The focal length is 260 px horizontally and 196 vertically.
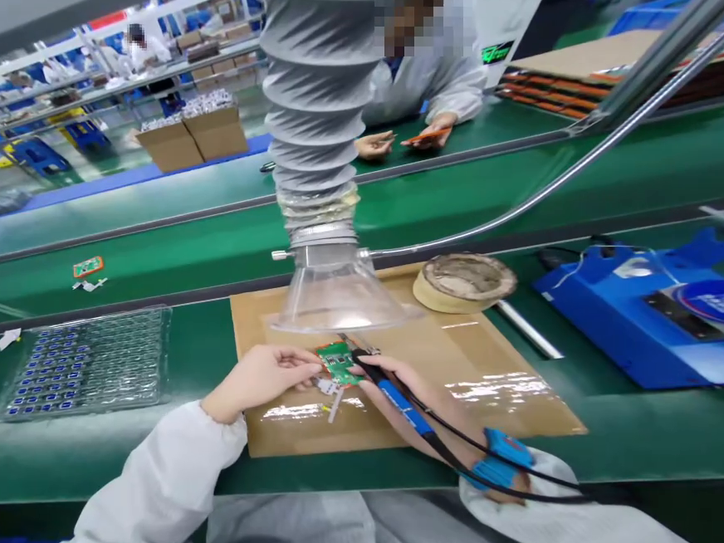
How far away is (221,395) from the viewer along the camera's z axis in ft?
0.839

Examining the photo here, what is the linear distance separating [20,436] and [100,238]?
0.663 m

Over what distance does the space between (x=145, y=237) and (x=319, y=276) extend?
64.7 centimetres

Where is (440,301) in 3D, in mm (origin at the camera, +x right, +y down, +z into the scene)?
(97, 56, 441)

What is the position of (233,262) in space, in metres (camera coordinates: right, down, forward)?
(-0.337, -0.038, 0.678)

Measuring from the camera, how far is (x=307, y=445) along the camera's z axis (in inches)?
12.46

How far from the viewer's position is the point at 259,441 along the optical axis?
1.000 ft

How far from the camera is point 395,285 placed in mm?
519

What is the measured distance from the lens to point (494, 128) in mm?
964

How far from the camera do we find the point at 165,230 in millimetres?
632

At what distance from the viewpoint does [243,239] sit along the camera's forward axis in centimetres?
68.0

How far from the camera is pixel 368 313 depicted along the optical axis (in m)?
0.326

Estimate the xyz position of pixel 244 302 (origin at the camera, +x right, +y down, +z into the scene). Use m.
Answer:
(-0.200, 0.076, 0.446)

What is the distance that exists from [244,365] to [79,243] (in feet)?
2.668

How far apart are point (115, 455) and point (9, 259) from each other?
963 millimetres

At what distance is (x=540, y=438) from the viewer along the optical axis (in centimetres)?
38.6
